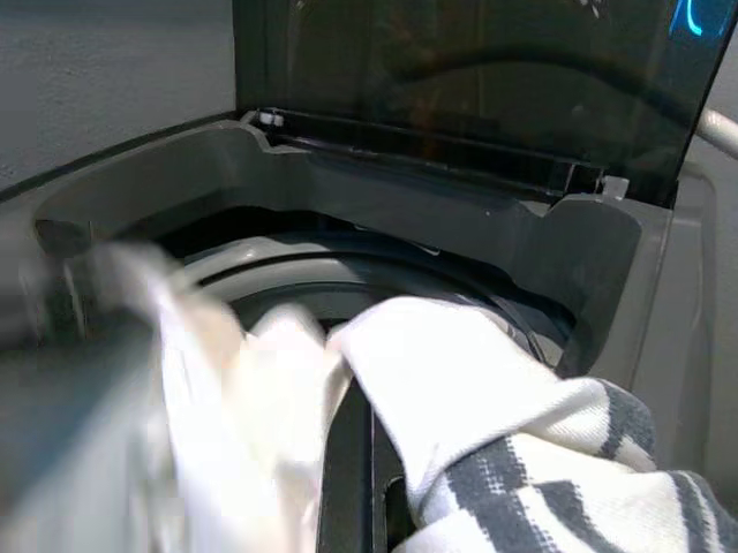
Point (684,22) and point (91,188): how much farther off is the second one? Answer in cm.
9.0 cm.
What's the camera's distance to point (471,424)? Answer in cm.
6.3 cm.
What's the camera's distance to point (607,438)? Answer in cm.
6.5 cm.
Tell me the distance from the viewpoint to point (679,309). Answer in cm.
20.7 cm.
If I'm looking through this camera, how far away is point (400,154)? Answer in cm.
45.1 cm.
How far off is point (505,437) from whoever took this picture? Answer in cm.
6.2 cm.
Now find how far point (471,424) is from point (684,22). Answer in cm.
35.4 cm.
